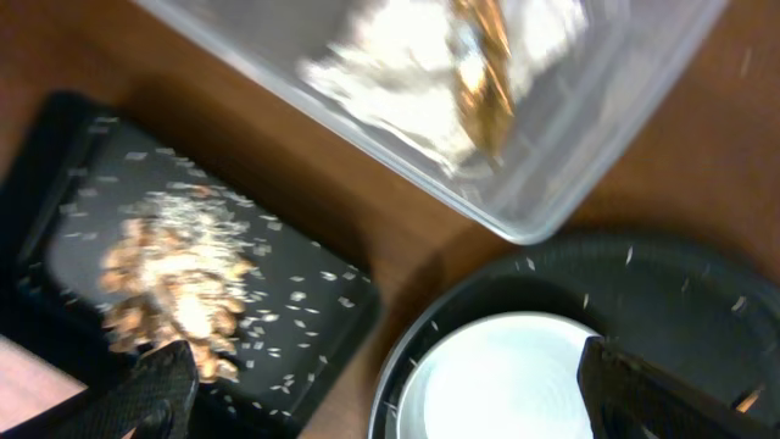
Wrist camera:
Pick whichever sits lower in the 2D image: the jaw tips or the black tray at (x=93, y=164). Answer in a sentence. In the 2D image, the jaw tips appear lower than the black tray at (x=93, y=164).
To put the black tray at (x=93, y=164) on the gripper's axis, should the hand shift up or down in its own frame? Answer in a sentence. To aim directly at the black tray at (x=93, y=164), the end effector must shift, in its own frame, down.
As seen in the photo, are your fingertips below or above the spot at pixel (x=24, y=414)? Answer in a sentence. In the photo, the fingertips are above the spot at pixel (x=24, y=414).
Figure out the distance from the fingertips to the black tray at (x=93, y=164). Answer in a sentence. The distance from the fingertips to the black tray at (x=93, y=164) is 31.6 cm.
